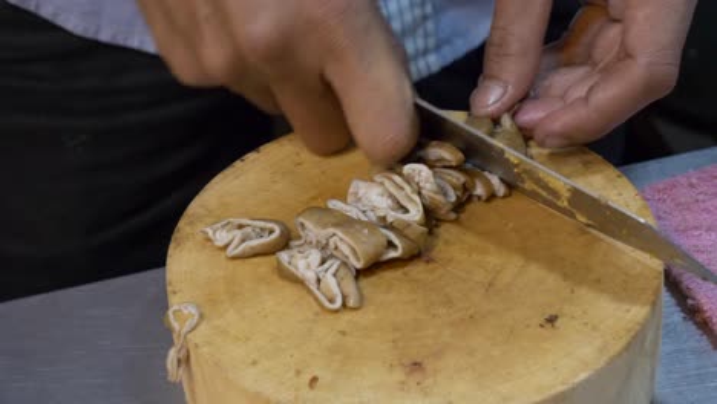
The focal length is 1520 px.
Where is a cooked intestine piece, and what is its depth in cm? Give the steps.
Location: (340, 236)
Edges: (296, 219), (383, 251)
Size in pixels = √((383 − 296)² + (251 − 219)²) = 93 px
True size ≈ 4.8 cm
Depth = focal length × true size / size in pixels = 1520 × 4.8 / 93 = 78.5 cm
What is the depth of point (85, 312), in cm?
91.3
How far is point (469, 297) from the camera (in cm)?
76.9
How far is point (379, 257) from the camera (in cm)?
78.2
